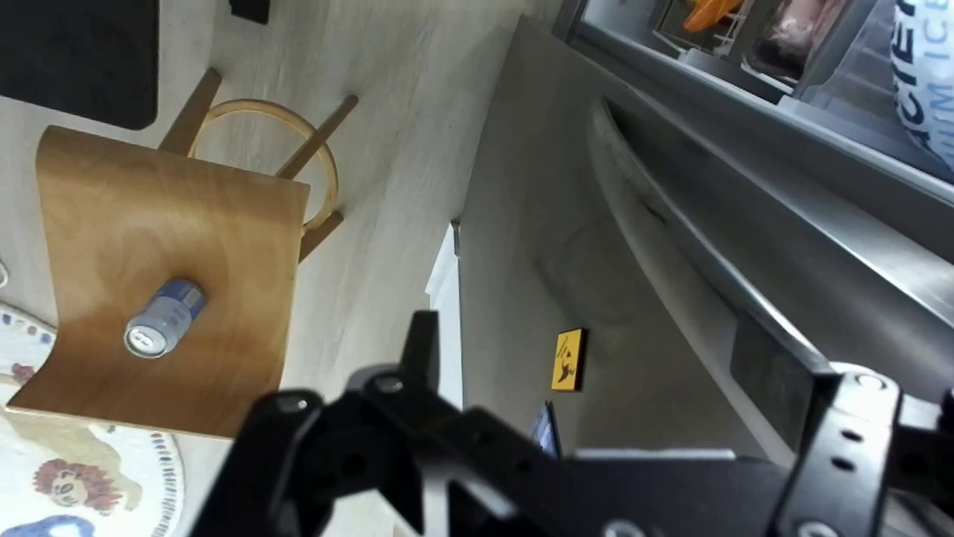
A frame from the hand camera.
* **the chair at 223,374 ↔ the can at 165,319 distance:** 191 mm.
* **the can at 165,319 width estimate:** 68 mm.
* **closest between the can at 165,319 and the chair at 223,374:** The can.
